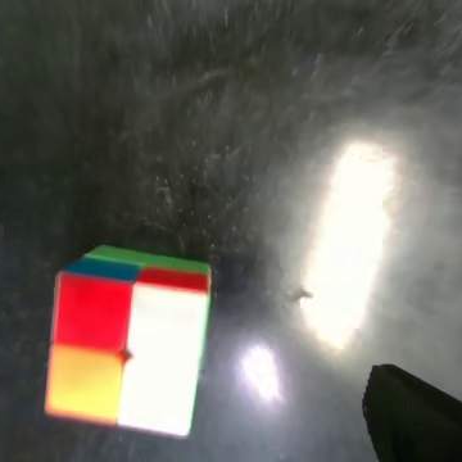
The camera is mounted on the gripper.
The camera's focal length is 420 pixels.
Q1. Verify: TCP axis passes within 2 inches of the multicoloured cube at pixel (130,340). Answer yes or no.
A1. yes

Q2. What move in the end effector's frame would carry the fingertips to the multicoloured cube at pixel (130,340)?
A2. left: 0.6 inches, down: 0.8 inches, forward: 1.2 inches

